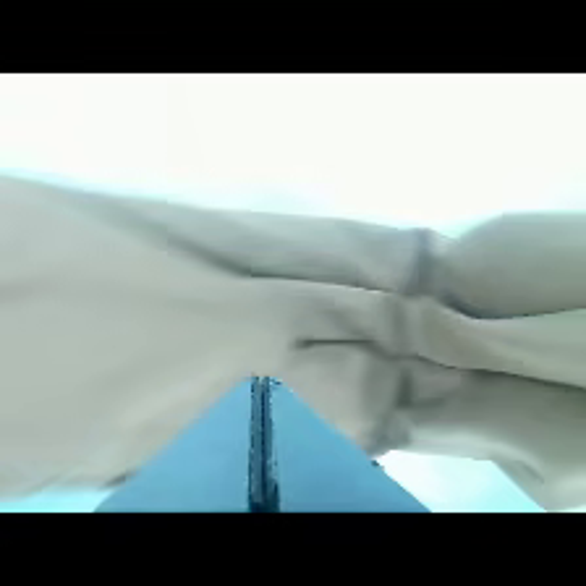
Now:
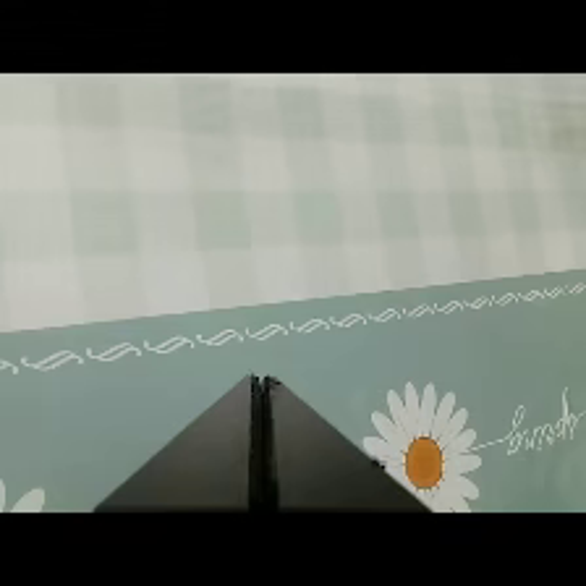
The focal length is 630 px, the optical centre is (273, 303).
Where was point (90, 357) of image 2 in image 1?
out of view
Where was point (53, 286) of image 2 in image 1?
out of view
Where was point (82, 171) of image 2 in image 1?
out of view
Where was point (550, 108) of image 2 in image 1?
out of view
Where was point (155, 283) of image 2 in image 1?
out of view
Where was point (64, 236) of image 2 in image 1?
out of view
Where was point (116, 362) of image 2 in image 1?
out of view
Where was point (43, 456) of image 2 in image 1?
out of view
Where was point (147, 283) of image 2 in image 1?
out of view
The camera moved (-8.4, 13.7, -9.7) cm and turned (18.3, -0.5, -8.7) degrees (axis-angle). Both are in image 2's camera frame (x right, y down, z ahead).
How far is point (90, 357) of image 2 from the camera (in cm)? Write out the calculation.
Same point in image 1: out of view, so can't triangulate
Estimated depth: about 36.0 cm
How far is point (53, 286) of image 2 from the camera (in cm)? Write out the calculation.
Same point in image 1: out of view, so can't triangulate
Estimated depth: about 35.5 cm
